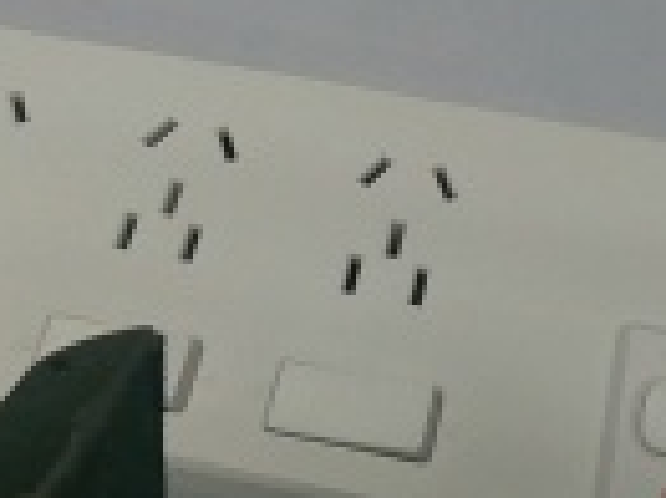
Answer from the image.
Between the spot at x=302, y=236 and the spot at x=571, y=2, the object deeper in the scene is the spot at x=571, y=2.
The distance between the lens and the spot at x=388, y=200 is 21.4 cm.
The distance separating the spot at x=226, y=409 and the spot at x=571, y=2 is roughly 14.0 cm.
